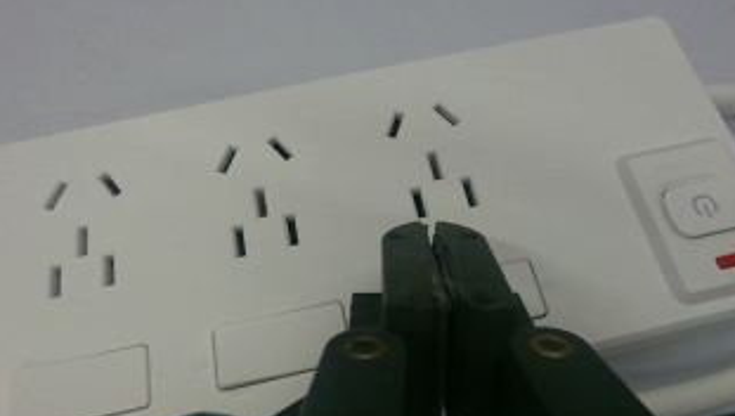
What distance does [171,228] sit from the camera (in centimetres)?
12.6

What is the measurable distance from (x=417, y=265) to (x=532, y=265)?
0.140 feet

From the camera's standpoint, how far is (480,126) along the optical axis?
0.133 metres

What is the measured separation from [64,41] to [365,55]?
10.8 centimetres

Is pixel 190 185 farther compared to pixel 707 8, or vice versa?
pixel 707 8

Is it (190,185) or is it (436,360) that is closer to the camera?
(436,360)

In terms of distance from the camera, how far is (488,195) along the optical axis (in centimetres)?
12.5

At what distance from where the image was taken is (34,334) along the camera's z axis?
11.7 cm

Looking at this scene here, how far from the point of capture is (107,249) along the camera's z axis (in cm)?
12.5

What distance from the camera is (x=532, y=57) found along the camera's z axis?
0.142 m

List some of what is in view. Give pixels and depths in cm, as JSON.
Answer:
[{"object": "power button", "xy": [703, 209], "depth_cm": 11.7}, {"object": "strip", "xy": [239, 296], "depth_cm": 11.8}]

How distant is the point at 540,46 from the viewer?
5.63 inches

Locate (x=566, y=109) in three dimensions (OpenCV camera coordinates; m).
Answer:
(0.052, -0.025, 0.134)

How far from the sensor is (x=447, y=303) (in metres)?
0.079

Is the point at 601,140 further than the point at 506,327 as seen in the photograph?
Yes

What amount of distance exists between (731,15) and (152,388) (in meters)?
0.212

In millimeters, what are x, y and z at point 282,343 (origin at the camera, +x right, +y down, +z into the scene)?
(-18, 30, 111)
